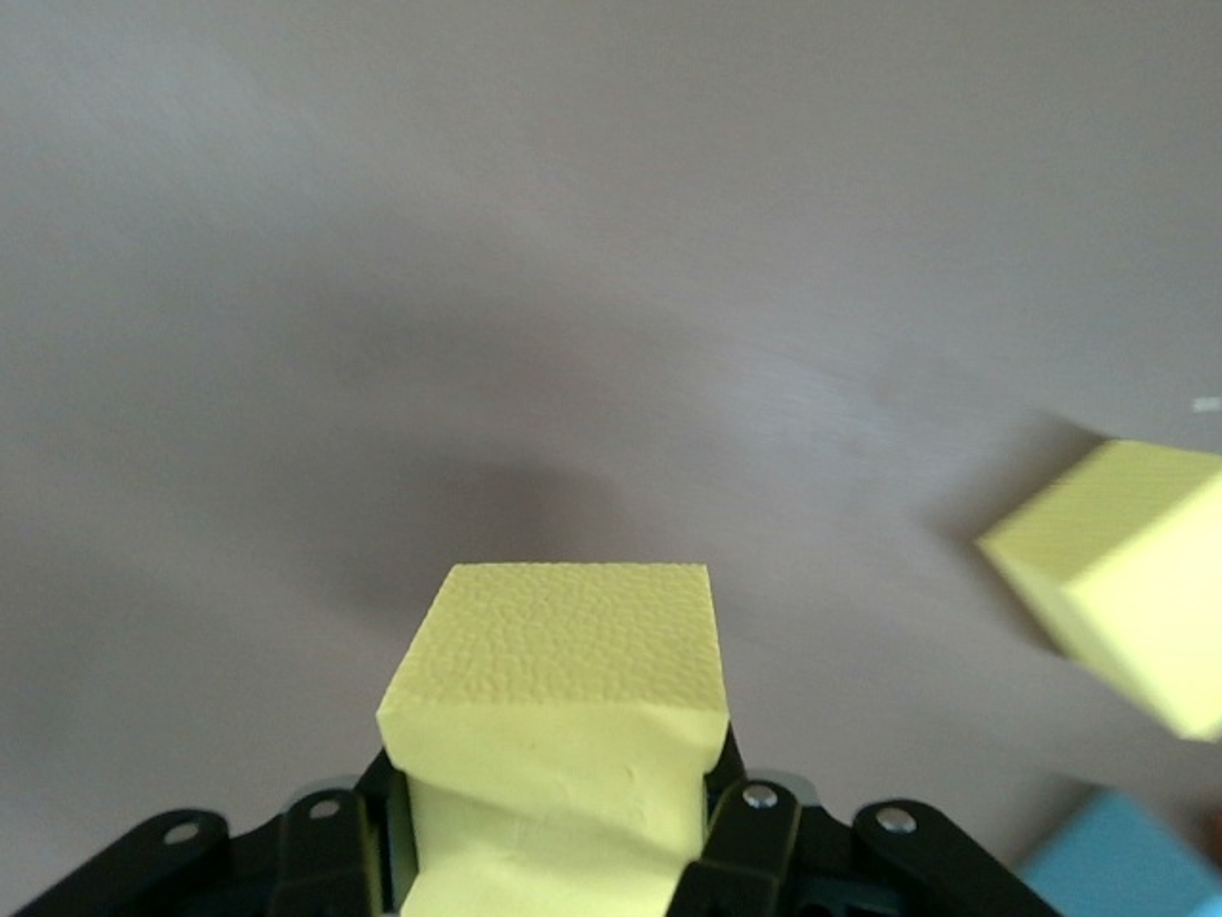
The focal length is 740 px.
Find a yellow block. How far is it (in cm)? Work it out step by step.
Pixel: (554, 717)
Edges: (384, 740), (722, 740)
Size in the image = 722 - 384 = 338 px
True size ≈ 5.6 cm
Depth = focal length · true size / size in the image = 740 · 5.6 / 338 = 12.3 cm
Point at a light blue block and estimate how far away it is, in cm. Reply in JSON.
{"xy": [1114, 864], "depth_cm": 25.8}
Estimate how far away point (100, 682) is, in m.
0.294
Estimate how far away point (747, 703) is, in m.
0.284
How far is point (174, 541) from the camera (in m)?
0.285
